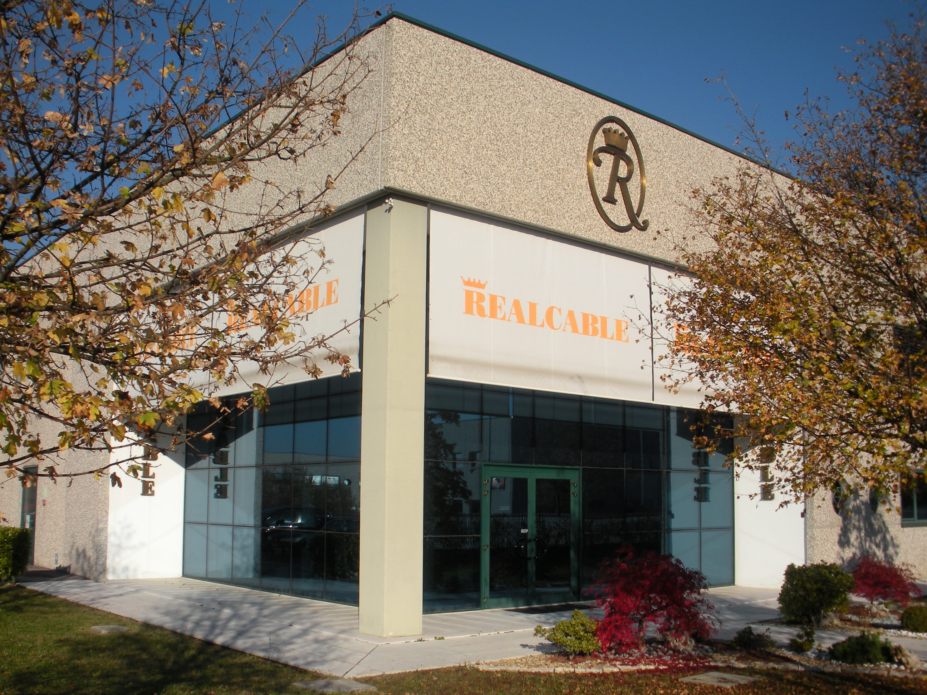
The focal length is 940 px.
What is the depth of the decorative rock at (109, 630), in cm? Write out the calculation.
Endpoints: (91, 630), (128, 629)
True size ≈ 46.7 cm
Size in pixels = √((128 - 91)² + (630 - 629)²) = 37 px
Distance = focal length × true size / size in pixels = 940 × 46.7 / 37 = 1186.4 cm
